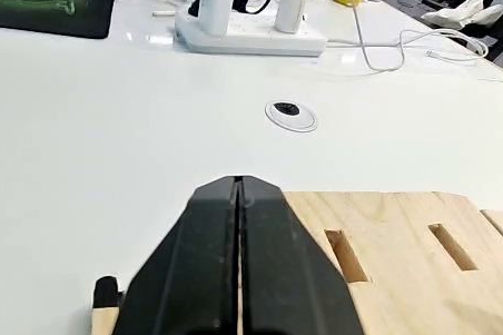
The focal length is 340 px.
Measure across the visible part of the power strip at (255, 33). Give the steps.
Physical size ≈ 22.0 cm
Opposite edges: (177, 31), (322, 36)
Size in the image = √((322 − 177)² + (36 − 31)²) = 145 px
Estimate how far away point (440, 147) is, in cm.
37.6
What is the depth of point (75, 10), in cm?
46.5
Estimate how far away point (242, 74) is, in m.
0.42
